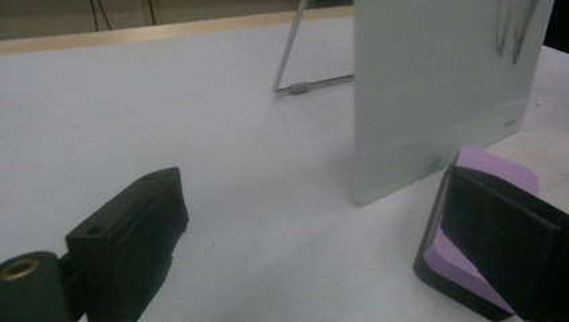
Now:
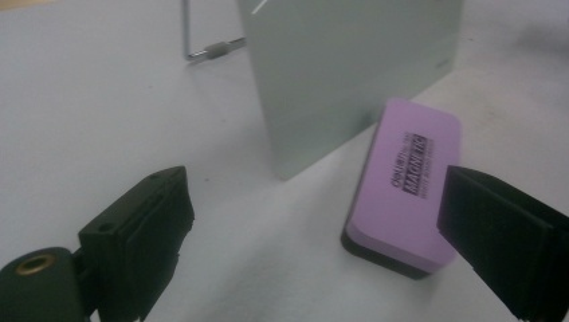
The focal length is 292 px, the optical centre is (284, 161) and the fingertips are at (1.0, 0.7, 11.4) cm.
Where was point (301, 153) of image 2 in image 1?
[377, 183]
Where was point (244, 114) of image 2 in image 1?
[325, 143]
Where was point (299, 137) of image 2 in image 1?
[379, 168]
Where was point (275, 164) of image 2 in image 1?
[355, 189]
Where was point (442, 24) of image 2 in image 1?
[514, 87]
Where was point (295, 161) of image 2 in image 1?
[372, 190]
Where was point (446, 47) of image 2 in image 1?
[515, 108]
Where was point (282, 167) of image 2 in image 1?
[360, 192]
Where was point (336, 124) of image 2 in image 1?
[410, 162]
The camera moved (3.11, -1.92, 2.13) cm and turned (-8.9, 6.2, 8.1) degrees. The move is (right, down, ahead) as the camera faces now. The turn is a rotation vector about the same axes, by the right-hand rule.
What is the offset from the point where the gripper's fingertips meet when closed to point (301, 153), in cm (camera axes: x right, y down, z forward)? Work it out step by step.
In image 1: (377, 183)
Lens distortion: small
With the camera's turn undone = (377, 183) rotated by (8.9, -6.2, -8.1) degrees = (342, 127)
Shift in x = 342 - 301 = 41 px
Pixels from centre = 342 - 284 = 58 px
Depth = (focal length × move right - pixels from centre × move ahead) / shift = (292 × 3.11 - 58 × 2.13) / 41 = (908.12 - 123.54) / 41 = 784.58 / 41 = 19.1 cm
Right of the camera = (x - centre x) × depth / focal length = (301 - 284) × 19.1 / 292 = 1.1 cm
Down from the camera = (y - centre y) × depth / focal length = (153 - 161) × 19.1 / 292 = -0.5 cm
From the fingertips = (right, down, depth) - fingertips = (1.1, -0.5, 19.1) - (1.0, 0.7, 11.4) = (0.1, -1.2, 7.7) cm
Between the fingers? no
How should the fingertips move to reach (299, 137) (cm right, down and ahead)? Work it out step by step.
In image 1: (379, 168)
Lens distortion: small
With the camera's turn undone = (379, 168) rotated by (8.9, -6.2, -8.1) degrees = (343, 112)
Shift in x = 343 - 299 = 44 px
Pixels from centre = 343 - 284 = 59 px
Depth = (focal length × move right - pixels from centre × move ahead) / shift = (292 × 3.11 - 59 × 2.13) / 44 = (908.12 - 125.67) / 44 = 782.45 / 44 = 17.8 cm
Right of the camera = (x - centre x) × depth / focal length = (299 - 284) × 17.8 / 292 = 0.9 cm
Down from the camera = (y - centre y) × depth / focal length = (137 - 161) × 17.8 / 292 = -1.5 cm
From the fingertips = (right, down, depth) - fingertips = (0.9, -1.5, 17.8) - (1.0, 0.7, 11.4) = (-0.1, -2.2, 6.4) cm
Between the fingers? no
